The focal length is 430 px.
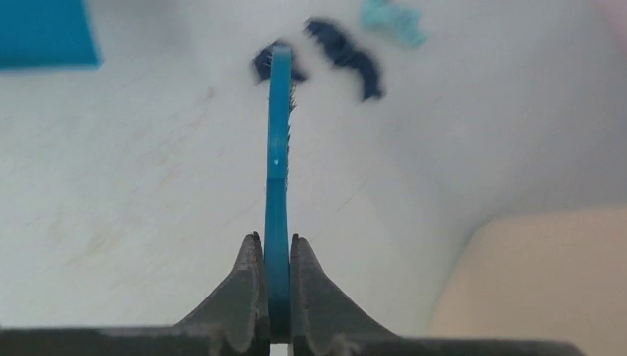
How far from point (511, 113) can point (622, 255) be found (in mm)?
247

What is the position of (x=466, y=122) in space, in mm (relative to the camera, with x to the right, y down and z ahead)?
(161, -59, 469)

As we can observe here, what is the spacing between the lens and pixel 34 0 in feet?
0.84

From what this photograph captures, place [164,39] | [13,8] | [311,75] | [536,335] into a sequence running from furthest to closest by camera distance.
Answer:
[311,75] > [164,39] > [536,335] > [13,8]

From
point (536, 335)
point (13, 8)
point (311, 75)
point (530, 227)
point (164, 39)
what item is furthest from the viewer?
point (311, 75)

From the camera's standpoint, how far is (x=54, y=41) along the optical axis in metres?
0.26

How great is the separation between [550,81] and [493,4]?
0.11 metres

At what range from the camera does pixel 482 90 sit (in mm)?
478

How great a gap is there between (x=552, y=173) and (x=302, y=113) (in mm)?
288

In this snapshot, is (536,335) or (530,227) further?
(530,227)

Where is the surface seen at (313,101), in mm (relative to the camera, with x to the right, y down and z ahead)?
(-1, -75, 428)

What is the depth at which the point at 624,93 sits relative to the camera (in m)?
0.53

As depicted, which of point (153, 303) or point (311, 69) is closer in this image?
point (153, 303)

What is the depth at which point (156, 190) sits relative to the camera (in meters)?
0.38

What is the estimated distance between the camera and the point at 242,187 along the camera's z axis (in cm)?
40.1

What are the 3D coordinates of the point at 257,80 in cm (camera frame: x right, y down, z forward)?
(-5.6, -9.4, 41.6)

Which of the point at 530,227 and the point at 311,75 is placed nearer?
the point at 530,227

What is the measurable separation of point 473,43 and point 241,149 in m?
0.28

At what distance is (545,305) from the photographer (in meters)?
0.30

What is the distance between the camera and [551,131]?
1.622ft

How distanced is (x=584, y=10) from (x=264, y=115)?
1.322 feet

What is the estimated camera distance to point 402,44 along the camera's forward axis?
0.46 m

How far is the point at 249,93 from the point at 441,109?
0.666ft
